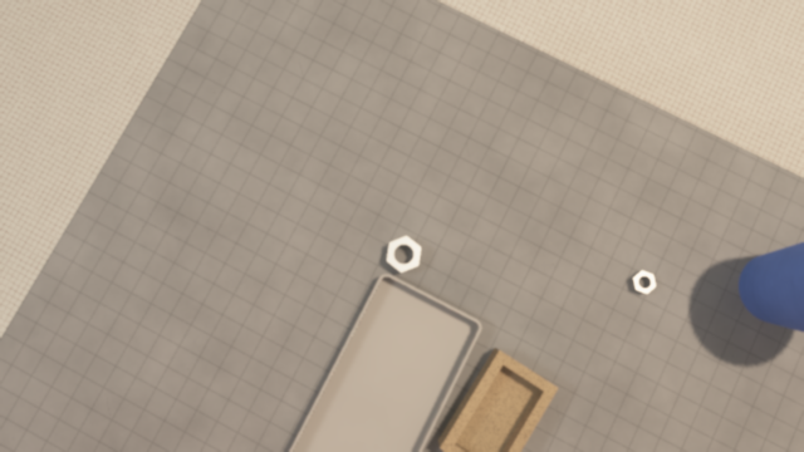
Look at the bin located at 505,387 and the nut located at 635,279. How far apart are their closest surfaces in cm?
10
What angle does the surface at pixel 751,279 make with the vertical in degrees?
7
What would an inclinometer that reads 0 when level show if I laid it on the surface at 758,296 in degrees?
83
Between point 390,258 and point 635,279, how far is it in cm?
20
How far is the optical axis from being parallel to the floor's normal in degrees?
7
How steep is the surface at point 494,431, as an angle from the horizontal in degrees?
0
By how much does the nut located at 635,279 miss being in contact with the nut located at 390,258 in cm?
17
